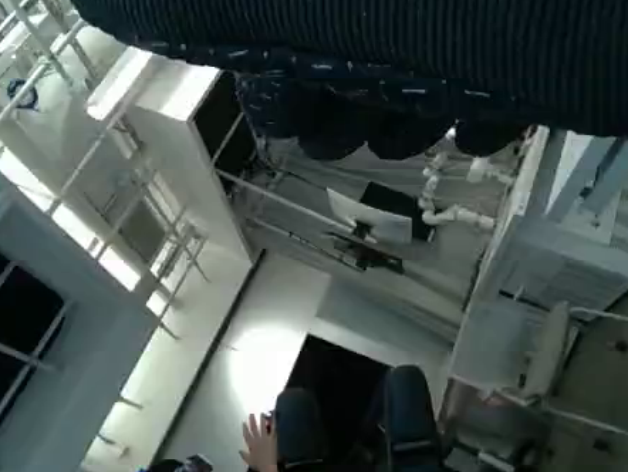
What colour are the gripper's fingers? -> Black or very dark
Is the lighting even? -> No, bright patches and dark shadows
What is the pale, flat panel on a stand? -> A computer monitor
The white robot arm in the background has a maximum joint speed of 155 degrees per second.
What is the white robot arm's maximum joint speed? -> Its maximum joint speed is 155 degrees per second.
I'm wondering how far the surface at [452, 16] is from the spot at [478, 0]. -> 0.3 centimetres.
